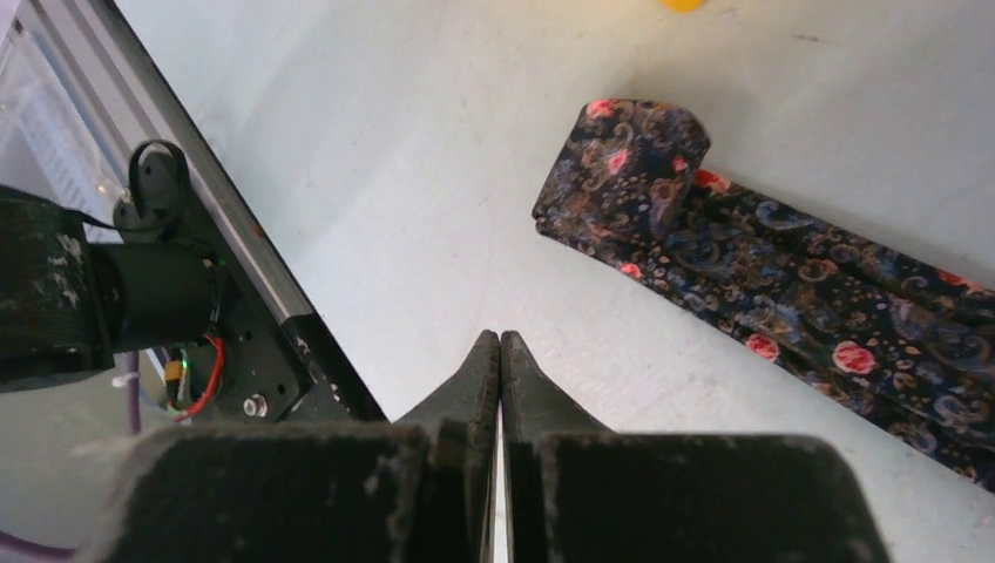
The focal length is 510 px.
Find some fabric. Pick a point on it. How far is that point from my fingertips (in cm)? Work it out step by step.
Where the fingertips would meet: at (499, 343), depth ~ 14.9 cm
Fabric: at (868, 321), depth ~ 17.5 cm
Forward = object depth - fingertip depth = 17.5 - 14.9 = 2.6 cm
Right of the fingertips ~ 12.9 cm
Down from the fingertips ~ -0.4 cm
Distance = sqrt(forward**2 + right**2 + down**2) = sqrt(2.6**2 + 12.9**2 + (-0.4)**2) = 13.2 cm
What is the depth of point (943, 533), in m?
0.18
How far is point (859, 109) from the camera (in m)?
0.18
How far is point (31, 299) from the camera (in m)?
0.21
